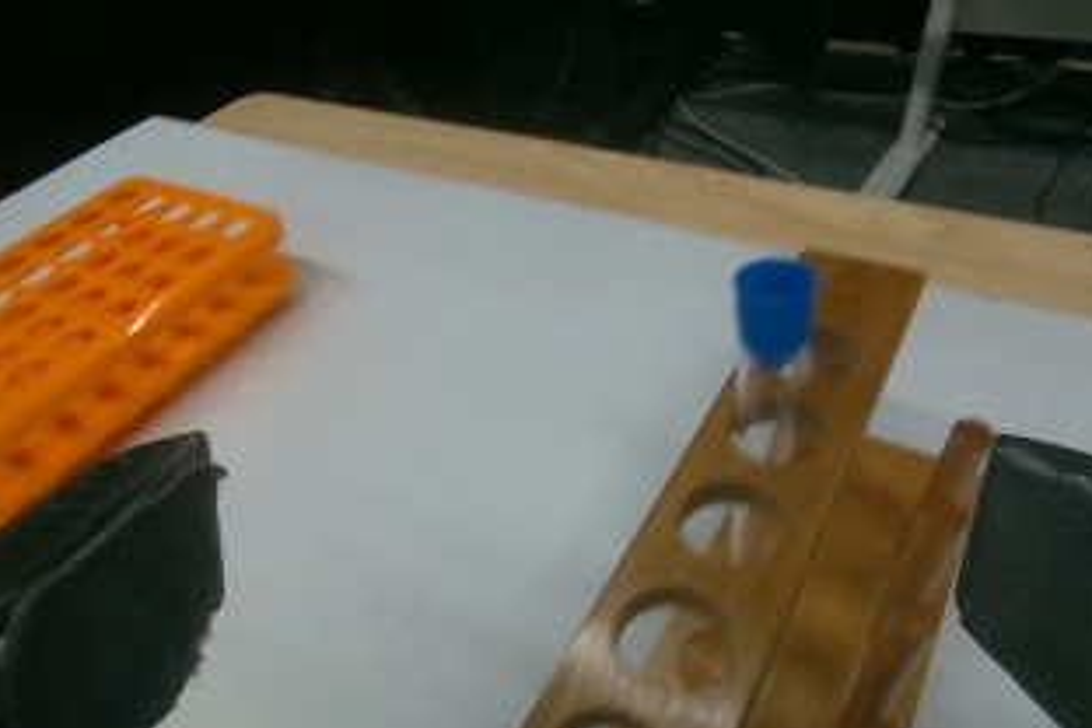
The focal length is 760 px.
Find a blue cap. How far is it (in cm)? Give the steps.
Pixel: (775, 281)
Opposite edges: (777, 260), (777, 362)
Size in pixels = 362 - 260 = 102 px
Actual size ≈ 2.1 cm
Distance from the camera = focal length * actual size / size in pixels = 760 * 2.1 / 102 = 15.6 cm
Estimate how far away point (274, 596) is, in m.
0.268
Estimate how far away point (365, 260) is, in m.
0.412
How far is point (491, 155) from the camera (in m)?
0.518
